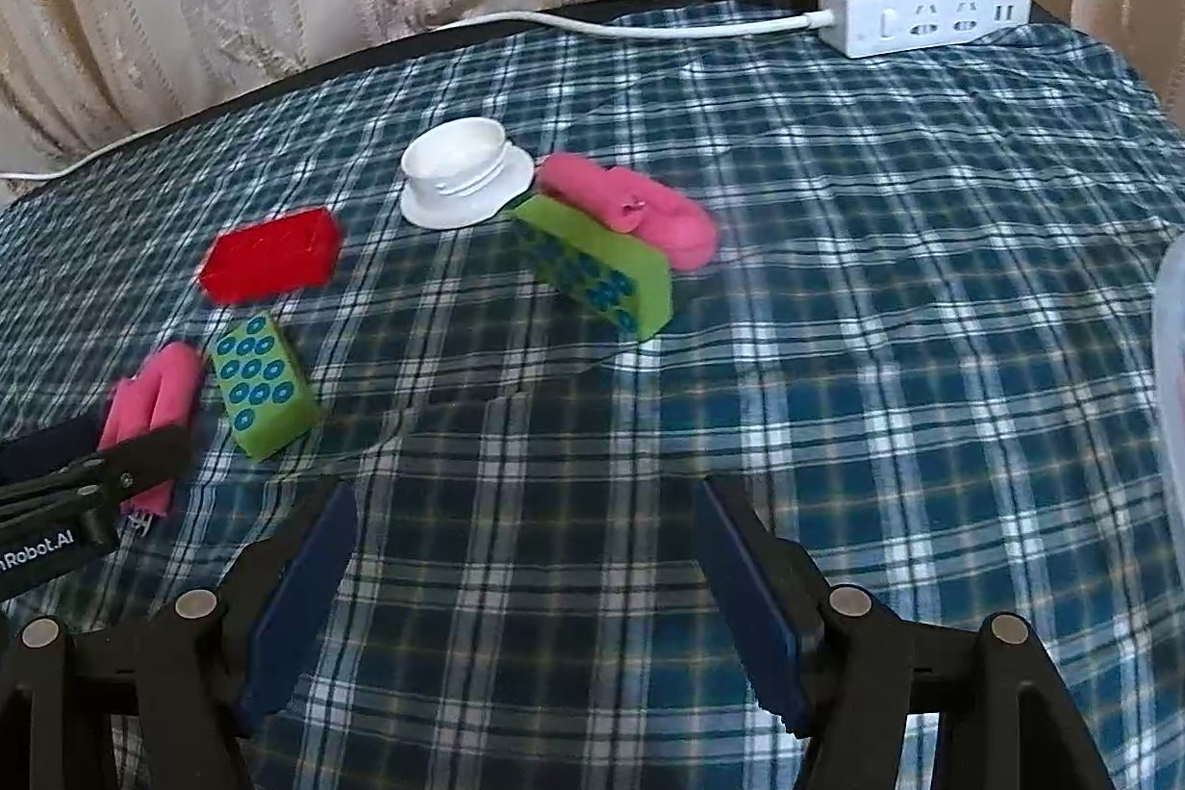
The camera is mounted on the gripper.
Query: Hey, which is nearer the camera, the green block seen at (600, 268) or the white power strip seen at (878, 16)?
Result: green block
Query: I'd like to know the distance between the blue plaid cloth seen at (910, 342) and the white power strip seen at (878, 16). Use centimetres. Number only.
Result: 23.1
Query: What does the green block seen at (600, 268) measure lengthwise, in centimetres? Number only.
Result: 6.4
